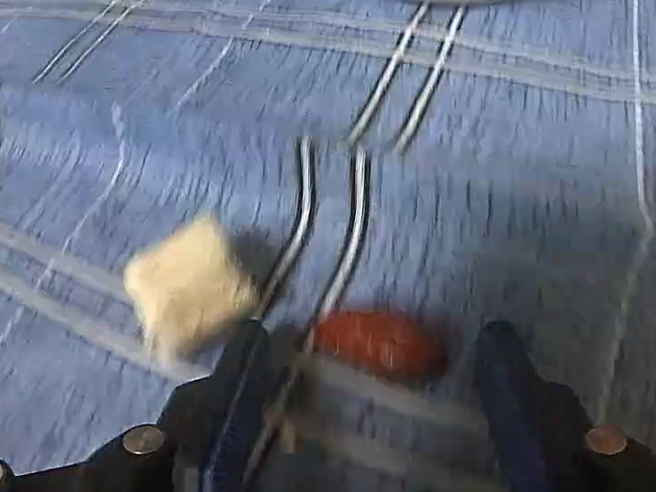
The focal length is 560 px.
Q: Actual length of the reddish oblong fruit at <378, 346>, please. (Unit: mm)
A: 31 mm.
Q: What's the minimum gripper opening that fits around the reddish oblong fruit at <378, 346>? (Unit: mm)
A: 16 mm.
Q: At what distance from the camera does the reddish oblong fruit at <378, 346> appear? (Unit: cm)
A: 11.8 cm.
